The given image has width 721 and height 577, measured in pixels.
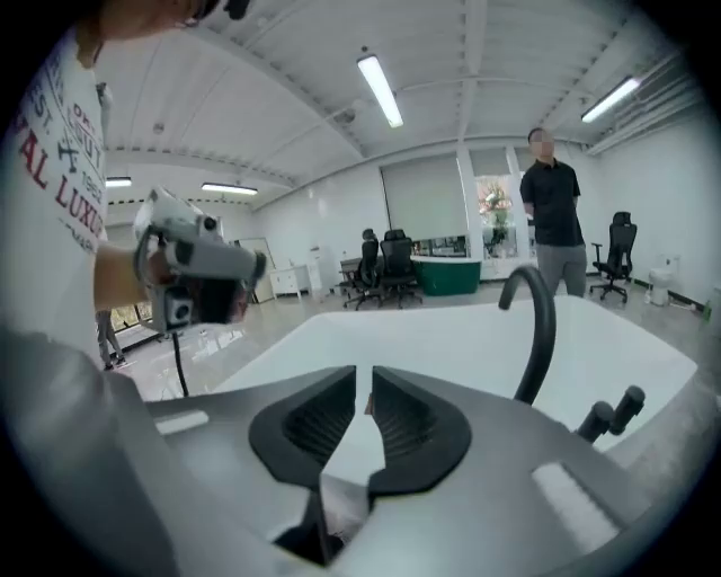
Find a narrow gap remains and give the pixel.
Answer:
(362, 372)

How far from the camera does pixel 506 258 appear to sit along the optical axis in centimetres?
260.9

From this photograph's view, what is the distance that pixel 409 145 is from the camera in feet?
8.370

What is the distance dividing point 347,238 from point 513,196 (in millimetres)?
3514

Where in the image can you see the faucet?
(544, 328)

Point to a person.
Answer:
[553, 213]

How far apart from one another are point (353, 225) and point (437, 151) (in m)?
2.293

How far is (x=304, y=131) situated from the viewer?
200.8 centimetres

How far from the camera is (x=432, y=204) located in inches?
119.20

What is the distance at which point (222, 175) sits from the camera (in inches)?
93.88

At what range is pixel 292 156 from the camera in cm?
259.7

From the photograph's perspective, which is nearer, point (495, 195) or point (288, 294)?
point (495, 195)

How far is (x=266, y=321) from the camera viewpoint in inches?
111.83

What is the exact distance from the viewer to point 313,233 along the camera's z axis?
3.933 metres

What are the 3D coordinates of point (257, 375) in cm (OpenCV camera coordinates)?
(-40.7, 34.3, 52.4)

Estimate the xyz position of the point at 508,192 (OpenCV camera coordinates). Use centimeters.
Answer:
(272.7, -176.7, 241.2)

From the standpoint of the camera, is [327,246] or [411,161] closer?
[411,161]

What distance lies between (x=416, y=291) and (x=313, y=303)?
81.22 inches

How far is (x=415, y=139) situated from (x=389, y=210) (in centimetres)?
147.7

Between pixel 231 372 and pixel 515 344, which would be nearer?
pixel 515 344
